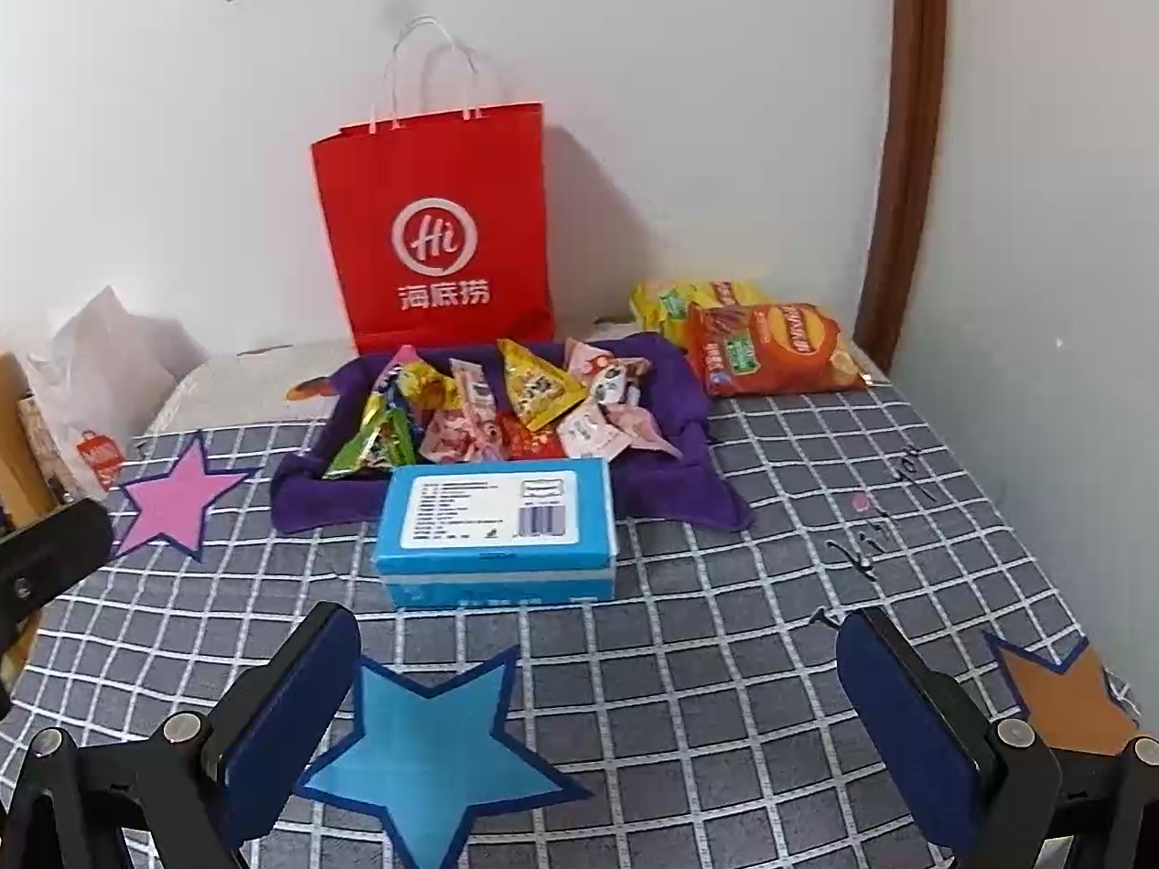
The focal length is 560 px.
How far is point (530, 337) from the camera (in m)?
0.604
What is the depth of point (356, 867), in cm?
21.9
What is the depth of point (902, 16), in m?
0.484
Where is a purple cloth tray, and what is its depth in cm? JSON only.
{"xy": [295, 498], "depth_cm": 41.0}
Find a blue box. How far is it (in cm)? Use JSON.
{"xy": [503, 529], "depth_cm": 35.1}
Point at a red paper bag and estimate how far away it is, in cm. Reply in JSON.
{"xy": [438, 235], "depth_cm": 51.3}
